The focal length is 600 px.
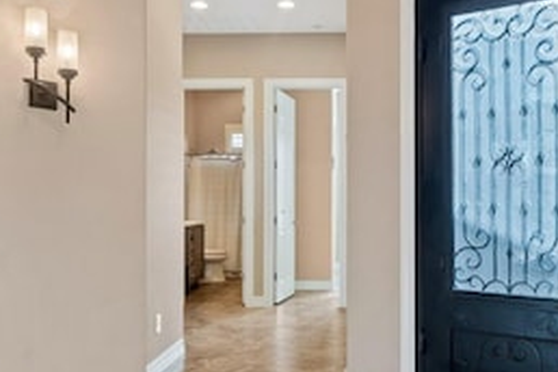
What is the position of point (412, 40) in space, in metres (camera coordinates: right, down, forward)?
(0.75, -0.80, 3.25)

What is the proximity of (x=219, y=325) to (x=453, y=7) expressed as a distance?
12.0 ft

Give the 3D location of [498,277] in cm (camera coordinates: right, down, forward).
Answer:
(114, 47, 297)

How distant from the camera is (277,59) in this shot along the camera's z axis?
6484 millimetres

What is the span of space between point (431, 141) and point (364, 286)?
90cm

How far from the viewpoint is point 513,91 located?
9.57 ft

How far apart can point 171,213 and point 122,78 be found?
1.45m

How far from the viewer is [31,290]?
2831 mm

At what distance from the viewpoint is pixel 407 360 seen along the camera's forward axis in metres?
3.26

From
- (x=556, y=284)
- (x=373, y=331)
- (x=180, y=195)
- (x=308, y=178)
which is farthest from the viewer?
(x=308, y=178)

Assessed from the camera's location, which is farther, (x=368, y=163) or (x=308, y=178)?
(x=308, y=178)

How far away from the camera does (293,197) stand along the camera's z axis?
23.5ft

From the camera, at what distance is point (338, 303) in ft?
21.4

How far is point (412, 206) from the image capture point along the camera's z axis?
3.23m

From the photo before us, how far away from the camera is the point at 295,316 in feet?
19.4

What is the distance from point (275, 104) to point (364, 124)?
3.24 meters

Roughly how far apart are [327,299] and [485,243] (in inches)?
156

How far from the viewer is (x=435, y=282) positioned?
318 centimetres

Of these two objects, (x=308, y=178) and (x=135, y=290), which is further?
(x=308, y=178)

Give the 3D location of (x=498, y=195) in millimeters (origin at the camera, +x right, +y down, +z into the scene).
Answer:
(1142, 51, 2974)

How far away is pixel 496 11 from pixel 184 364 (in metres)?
3.11

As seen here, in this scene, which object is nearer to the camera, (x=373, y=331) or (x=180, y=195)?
(x=373, y=331)

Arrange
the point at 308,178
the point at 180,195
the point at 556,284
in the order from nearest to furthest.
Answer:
1. the point at 556,284
2. the point at 180,195
3. the point at 308,178
